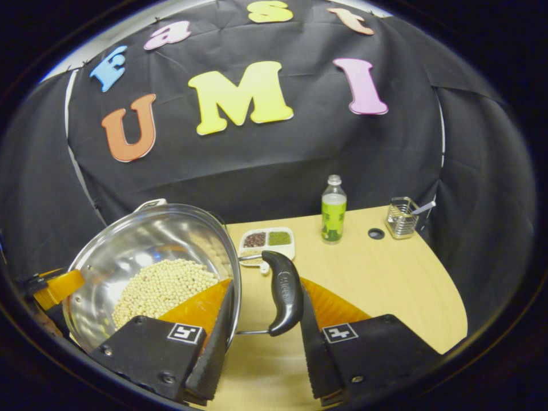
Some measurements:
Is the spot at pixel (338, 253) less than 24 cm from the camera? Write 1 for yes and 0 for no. 0
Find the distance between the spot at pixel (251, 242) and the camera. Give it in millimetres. It's roughly 542 mm from the lens.
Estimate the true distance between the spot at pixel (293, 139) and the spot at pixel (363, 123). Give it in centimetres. Around 30 cm.
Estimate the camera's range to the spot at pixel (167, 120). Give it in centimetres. I'd say 56 cm.
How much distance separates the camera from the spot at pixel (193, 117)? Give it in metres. Looks like 0.58 m.
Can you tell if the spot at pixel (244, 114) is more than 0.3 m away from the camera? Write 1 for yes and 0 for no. 1
